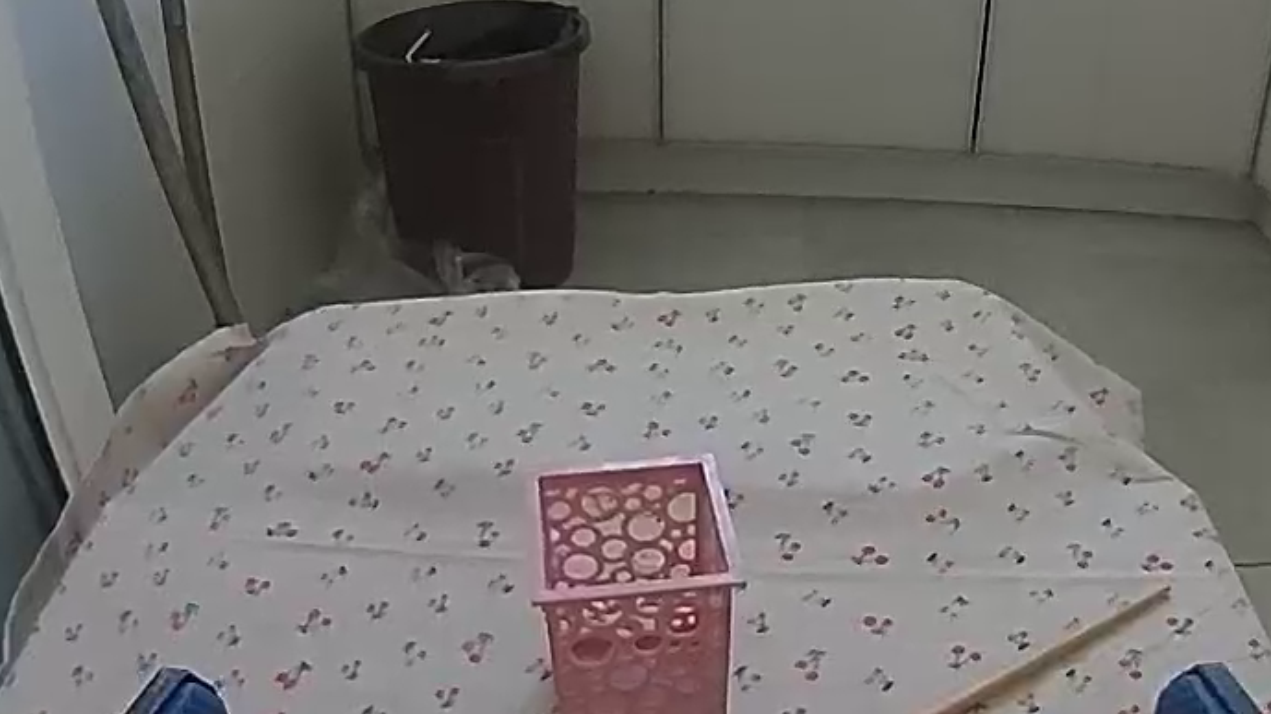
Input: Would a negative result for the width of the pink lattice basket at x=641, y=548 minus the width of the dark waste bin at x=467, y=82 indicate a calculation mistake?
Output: no
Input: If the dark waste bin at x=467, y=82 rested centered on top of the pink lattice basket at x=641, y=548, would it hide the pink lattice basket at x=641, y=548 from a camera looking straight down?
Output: yes
